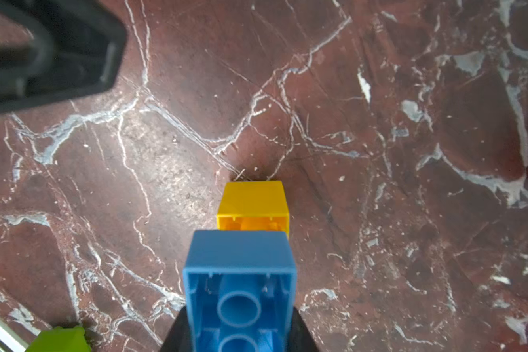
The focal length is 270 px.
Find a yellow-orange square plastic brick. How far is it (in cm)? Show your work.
Position in the image: (252, 196)
Endpoints: (220, 202), (288, 209)
Size in the image = sqrt((288 - 220)^2 + (209 - 202)^2) = 68 px
Physical size: about 3.2 cm
Distance from the camera = focal length * physical size / size in the image = 270 * 3.2 / 68 = 12.7 cm
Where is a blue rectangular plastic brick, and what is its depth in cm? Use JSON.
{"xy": [240, 288], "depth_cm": 7.7}
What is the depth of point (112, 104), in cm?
15.0
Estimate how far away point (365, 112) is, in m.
0.141
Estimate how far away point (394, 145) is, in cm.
14.5
